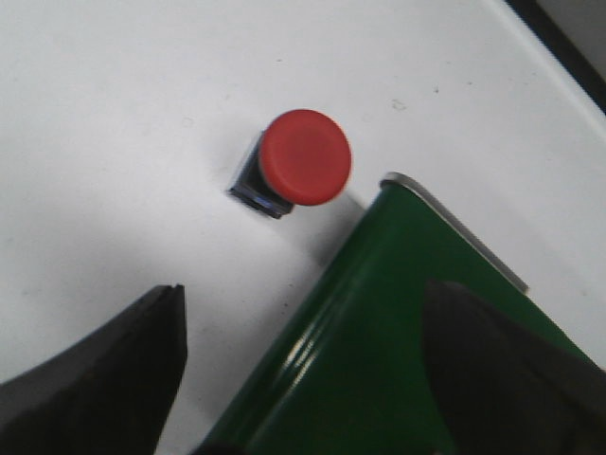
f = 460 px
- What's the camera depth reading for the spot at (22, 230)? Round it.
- Roughly 8 inches.
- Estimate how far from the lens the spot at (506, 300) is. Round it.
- I'd say 8 inches.
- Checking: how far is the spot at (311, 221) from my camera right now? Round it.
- Depth: 10 inches.
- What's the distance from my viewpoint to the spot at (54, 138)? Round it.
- Estimated at 9 inches.
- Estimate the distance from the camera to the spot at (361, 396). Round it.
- I'd estimate 7 inches.
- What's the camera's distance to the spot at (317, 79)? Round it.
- The camera is 11 inches from the spot at (317, 79).
